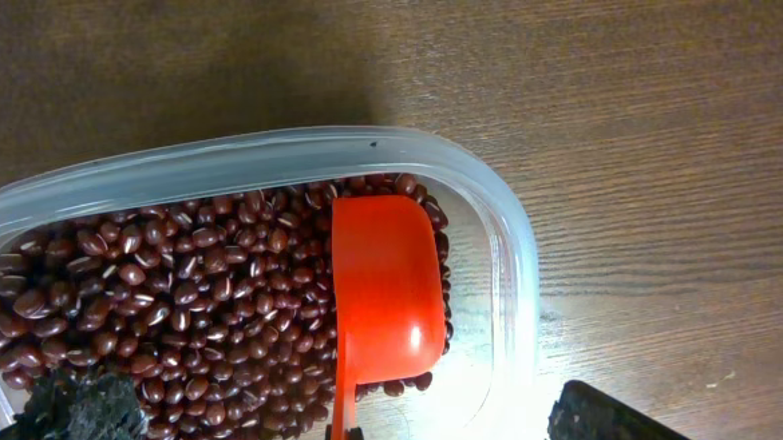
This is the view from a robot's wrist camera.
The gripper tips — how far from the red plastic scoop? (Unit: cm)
3.5 centimeters
